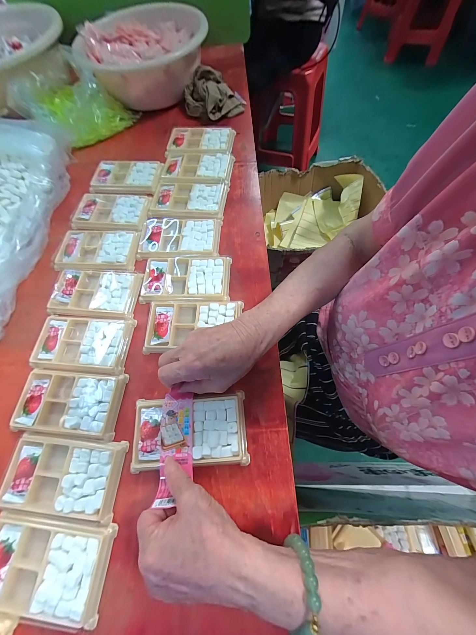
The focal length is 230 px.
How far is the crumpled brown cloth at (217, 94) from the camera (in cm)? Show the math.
Opposite edges: (184, 101), (245, 101)
Physical size ≈ 13.3 cm
Size in pixels = 245 - 184 = 61 px
Depth = focal length · physical size / size in pixels = 230 · 13.3 / 61 = 50.1 cm
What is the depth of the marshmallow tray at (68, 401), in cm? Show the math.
Opposite edges: (19, 399), (120, 409)
Physical size ≈ 13.4 cm
Size in pixels = √((120 - 19)² + (409 - 399)²) = 101 px
Depth = focal length · physical size / size in pixels = 230 · 13.4 / 101 = 30.5 cm
